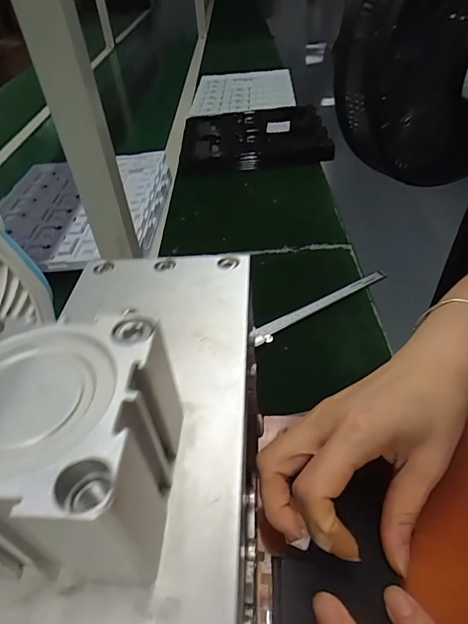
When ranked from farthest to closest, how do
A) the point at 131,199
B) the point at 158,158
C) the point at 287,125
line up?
the point at 287,125
the point at 158,158
the point at 131,199

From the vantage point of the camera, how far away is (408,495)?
0.207 meters

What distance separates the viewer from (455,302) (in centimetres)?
29.7

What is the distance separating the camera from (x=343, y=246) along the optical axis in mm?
627

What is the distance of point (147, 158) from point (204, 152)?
0.128m

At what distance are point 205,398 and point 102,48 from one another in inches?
91.14

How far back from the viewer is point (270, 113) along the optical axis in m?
1.017

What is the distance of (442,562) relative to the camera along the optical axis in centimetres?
20.6

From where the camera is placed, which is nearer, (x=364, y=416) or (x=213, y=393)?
(x=213, y=393)

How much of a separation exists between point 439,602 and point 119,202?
1.457 ft

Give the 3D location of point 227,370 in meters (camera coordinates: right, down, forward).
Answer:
(-0.003, 0.021, 0.143)

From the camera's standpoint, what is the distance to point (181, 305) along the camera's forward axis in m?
0.172

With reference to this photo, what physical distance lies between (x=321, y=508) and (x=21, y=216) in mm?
727

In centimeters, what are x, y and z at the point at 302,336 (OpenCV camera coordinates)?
(8.1, 3.1, 49.1)

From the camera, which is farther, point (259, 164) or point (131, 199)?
point (259, 164)

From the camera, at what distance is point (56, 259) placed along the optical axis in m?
0.597

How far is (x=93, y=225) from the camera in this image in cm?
48.4

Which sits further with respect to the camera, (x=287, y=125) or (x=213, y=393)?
(x=287, y=125)

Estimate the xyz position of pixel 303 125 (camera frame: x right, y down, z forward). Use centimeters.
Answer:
(15.1, -41.0, 95.2)

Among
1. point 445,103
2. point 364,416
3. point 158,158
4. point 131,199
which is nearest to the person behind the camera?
point 364,416

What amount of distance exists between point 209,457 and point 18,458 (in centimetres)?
5.6

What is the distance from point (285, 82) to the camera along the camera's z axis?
4.346 feet

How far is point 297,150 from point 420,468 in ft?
2.679
